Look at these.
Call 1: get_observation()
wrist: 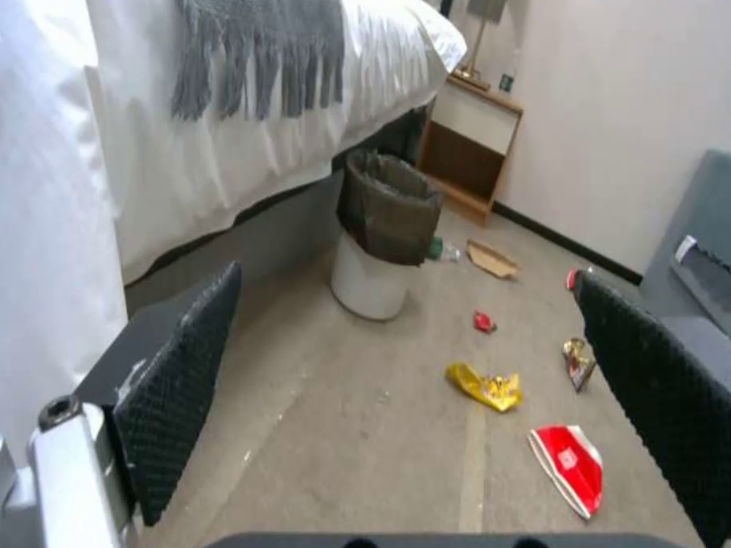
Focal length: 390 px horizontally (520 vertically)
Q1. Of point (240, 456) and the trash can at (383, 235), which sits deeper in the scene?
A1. trash can at (383, 235)

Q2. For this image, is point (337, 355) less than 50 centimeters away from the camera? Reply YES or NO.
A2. NO.

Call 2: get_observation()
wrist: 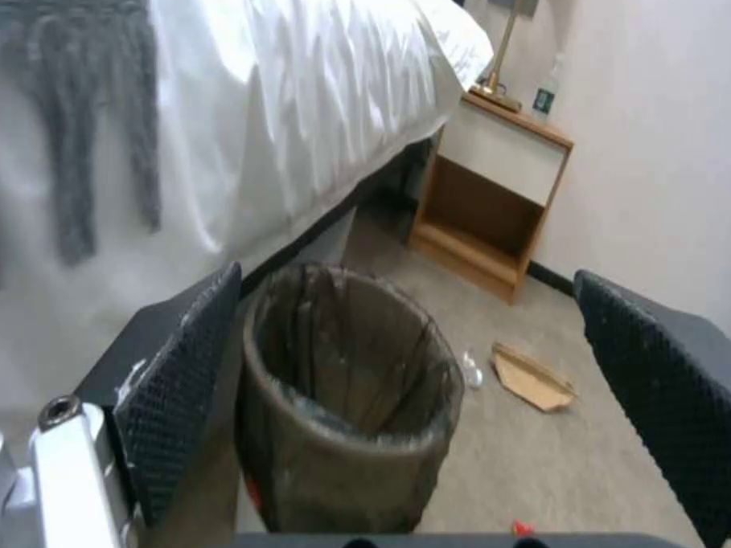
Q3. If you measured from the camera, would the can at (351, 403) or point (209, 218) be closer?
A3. point (209, 218)

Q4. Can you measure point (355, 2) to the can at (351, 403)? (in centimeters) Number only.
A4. 42.5

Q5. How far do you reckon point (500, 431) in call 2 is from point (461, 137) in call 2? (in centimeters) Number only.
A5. 66.1

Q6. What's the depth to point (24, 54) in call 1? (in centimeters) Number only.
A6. 25.1

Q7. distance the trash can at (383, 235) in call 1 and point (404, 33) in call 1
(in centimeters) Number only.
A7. 58.0

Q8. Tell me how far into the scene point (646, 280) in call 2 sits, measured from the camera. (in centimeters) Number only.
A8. 142.1

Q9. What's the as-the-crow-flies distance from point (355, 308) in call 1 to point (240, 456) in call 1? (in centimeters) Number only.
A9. 43.9

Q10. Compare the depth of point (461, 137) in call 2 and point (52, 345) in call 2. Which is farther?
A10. point (461, 137) in call 2

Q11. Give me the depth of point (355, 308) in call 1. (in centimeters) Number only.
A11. 95.7

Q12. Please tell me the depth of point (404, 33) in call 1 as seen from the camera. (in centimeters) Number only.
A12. 118.2

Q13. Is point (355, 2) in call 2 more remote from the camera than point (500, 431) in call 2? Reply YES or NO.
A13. NO.

